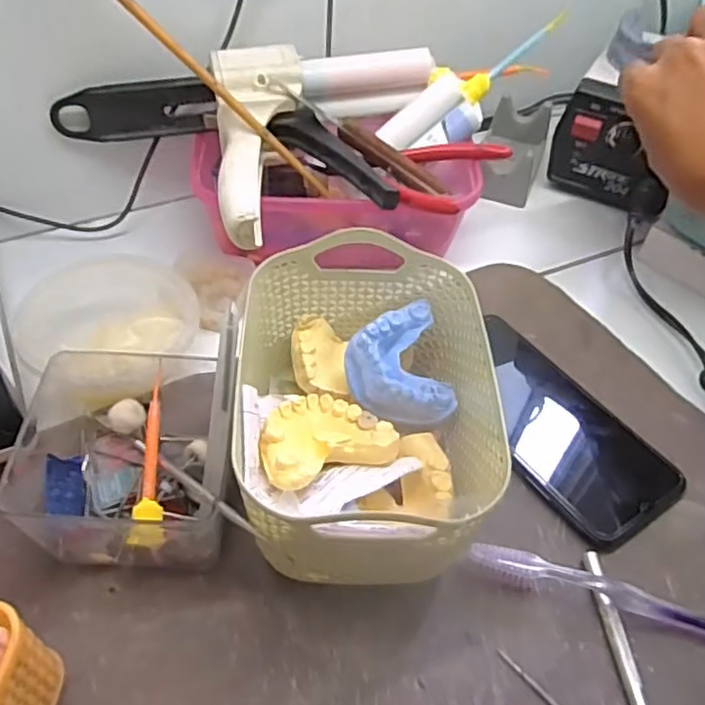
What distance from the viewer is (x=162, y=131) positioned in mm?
464

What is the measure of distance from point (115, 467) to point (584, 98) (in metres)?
0.428

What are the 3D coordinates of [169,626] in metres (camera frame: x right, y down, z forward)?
(-0.089, 0.133, 0.287)

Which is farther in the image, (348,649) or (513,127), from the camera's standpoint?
(513,127)

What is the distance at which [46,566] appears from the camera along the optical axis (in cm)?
30.2

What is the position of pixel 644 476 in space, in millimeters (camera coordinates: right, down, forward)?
(164, 71, 358)

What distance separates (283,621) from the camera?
292 millimetres

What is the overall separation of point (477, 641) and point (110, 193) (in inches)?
17.53

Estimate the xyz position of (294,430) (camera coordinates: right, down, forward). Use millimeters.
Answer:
(-30, 41, 321)

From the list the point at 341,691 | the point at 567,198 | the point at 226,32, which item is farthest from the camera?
the point at 567,198

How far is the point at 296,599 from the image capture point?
0.985 feet

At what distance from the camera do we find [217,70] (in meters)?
0.433

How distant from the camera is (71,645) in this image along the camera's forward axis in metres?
0.277

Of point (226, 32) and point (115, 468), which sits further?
point (226, 32)

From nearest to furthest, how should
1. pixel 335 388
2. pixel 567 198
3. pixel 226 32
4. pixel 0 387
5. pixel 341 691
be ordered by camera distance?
pixel 341 691 < pixel 0 387 < pixel 335 388 < pixel 226 32 < pixel 567 198

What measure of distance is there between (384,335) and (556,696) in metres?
0.196

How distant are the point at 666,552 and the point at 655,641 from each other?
52 millimetres

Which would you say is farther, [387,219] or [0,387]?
[387,219]

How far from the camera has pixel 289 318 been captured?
379mm

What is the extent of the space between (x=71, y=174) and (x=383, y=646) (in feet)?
1.400

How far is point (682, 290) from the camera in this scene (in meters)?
0.493

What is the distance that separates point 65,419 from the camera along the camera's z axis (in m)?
0.344

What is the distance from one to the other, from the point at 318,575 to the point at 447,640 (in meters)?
0.070
